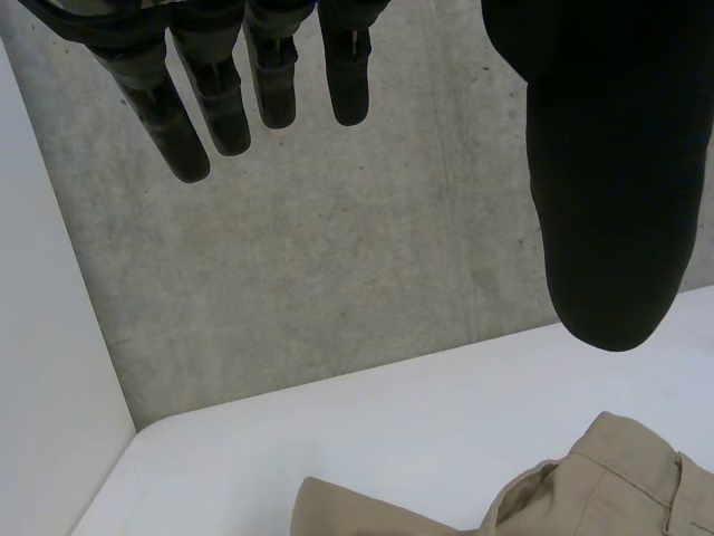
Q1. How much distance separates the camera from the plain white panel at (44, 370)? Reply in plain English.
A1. 51.3 cm, roughly.

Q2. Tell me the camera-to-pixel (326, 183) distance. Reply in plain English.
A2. Estimated at 65.6 cm.

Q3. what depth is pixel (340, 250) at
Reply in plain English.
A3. About 68.0 cm from the camera.

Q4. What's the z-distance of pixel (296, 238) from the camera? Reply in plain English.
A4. Looks like 66.7 cm.

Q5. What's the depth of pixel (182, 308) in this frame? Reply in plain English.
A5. Roughly 66.3 cm from the viewpoint.

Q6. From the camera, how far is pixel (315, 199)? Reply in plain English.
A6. The camera is 65.9 cm from pixel (315, 199).

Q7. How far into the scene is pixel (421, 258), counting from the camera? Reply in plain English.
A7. Somewhere near 70.0 cm.

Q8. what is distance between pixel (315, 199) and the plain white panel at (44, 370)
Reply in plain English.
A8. It comes to 40.7 cm.

